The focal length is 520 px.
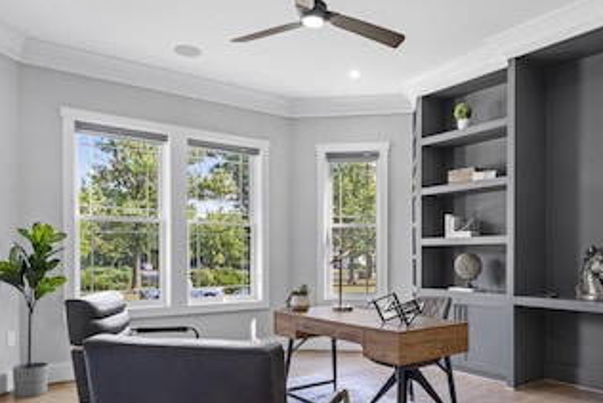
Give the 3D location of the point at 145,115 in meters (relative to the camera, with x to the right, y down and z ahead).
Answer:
(-1.49, -0.80, 5.40)

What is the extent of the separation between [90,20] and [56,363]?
9.36 ft

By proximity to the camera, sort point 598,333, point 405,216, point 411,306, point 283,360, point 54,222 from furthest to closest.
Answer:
point 405,216 → point 54,222 → point 598,333 → point 411,306 → point 283,360

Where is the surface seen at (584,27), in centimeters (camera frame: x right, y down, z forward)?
(210, -126, 388)

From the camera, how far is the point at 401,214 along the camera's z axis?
19.4 ft

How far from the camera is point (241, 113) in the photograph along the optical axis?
600 centimetres

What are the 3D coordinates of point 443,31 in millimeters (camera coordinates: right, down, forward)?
(1178, -1363, 4389)

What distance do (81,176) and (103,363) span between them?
3.85 m

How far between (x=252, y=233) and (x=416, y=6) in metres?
3.01

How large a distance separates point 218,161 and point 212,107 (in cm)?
56

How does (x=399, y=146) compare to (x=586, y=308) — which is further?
(x=399, y=146)

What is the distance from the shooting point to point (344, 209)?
6132mm

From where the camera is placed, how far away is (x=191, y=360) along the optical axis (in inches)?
57.3

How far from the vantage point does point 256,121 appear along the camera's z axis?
6.09 meters

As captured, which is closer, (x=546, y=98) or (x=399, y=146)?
(x=546, y=98)

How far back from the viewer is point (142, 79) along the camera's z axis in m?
5.37

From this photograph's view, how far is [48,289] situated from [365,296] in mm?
3228

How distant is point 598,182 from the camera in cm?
413

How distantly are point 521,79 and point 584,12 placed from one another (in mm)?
741

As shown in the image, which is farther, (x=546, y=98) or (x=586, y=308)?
(x=546, y=98)

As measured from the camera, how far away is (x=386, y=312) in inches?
128

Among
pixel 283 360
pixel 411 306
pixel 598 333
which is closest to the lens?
pixel 283 360

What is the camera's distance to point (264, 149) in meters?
6.07
